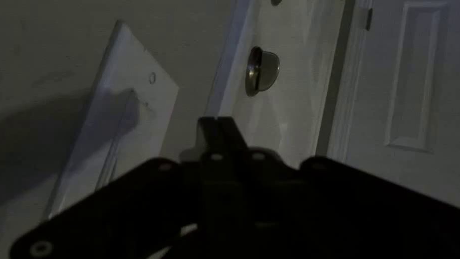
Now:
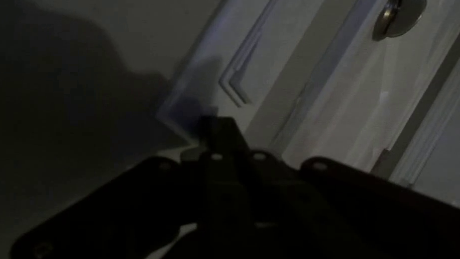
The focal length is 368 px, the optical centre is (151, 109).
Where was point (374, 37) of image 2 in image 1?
[248, 94]
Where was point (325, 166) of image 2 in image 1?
on the gripper
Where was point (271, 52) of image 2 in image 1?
[135, 164]
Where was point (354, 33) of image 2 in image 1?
[218, 111]
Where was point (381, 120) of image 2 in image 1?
[292, 148]
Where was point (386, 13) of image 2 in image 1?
[251, 73]
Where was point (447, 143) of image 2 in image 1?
[355, 149]
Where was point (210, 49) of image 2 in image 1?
[69, 190]
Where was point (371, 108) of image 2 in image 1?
[275, 144]
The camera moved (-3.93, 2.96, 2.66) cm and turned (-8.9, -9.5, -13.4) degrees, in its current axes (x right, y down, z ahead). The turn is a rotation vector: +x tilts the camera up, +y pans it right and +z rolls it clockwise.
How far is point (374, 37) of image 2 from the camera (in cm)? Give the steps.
Same point in image 1: (248, 94)
Lens distortion: small
With the camera's turn undone = (248, 94) rotated by (8.9, 9.5, 13.4) degrees = (326, 66)
Shift in x = 326 - 374 = -48 px
Pixels from centre = 326 - 151 = 175 px
Depth = (focal length * move right - pixels from centre * move ahead) / shift = (368 * (-3.93) - 175 * 2.66) / (-48) = (-1446.24 - 465.5) / (-48) = -1911.74 / (-48) = 39.8 cm
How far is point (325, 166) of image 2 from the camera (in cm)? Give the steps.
Same point in image 1: it moves with the camera, so can't triangulate
Depth by eye ~ 12.0 cm
